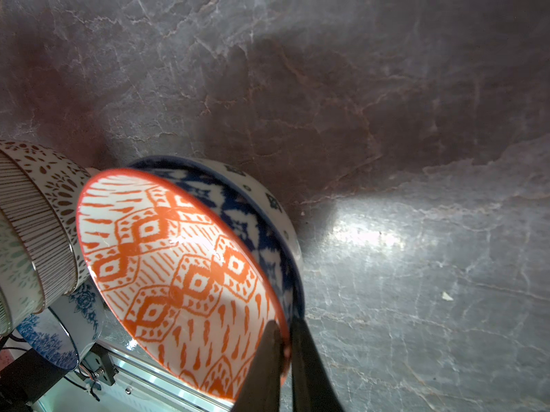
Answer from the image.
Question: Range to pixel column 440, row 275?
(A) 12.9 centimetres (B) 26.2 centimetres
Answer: (A) 12.9 centimetres

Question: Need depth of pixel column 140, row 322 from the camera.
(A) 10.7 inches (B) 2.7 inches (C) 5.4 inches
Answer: (C) 5.4 inches

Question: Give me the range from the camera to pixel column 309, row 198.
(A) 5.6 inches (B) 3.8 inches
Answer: (A) 5.6 inches

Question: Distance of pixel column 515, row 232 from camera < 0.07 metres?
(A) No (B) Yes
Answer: (A) No

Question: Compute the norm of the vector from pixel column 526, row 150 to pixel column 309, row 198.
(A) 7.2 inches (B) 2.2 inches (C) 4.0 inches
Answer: (C) 4.0 inches

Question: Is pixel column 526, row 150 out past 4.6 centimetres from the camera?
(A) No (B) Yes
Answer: (B) Yes

